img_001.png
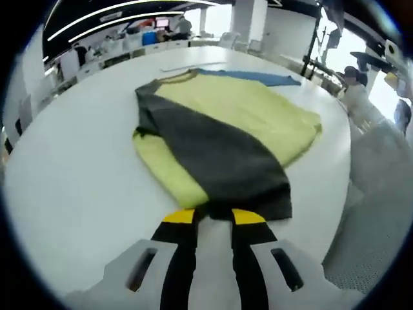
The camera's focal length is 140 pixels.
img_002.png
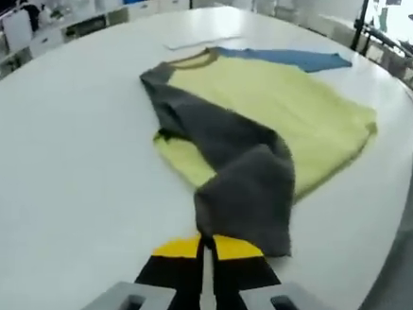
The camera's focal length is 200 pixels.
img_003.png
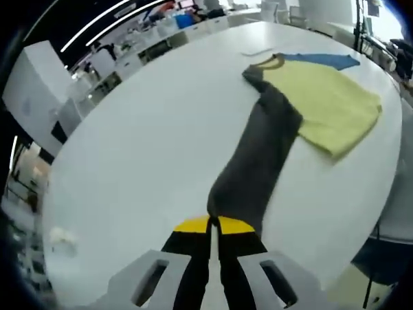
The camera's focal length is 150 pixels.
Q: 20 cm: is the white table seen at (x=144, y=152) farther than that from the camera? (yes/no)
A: yes
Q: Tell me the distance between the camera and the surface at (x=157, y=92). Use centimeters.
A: 45.8 cm
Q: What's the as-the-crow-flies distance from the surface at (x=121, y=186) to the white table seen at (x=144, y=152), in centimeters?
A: 9.7 cm
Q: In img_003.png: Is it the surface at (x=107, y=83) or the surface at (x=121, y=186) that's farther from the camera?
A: the surface at (x=107, y=83)
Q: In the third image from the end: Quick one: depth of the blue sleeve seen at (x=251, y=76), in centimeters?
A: 39.3 cm
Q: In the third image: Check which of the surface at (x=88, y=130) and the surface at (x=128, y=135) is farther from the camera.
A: the surface at (x=88, y=130)
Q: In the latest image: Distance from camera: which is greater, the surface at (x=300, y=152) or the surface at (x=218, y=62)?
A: the surface at (x=218, y=62)
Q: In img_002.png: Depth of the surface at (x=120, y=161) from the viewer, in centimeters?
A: 21.9 cm
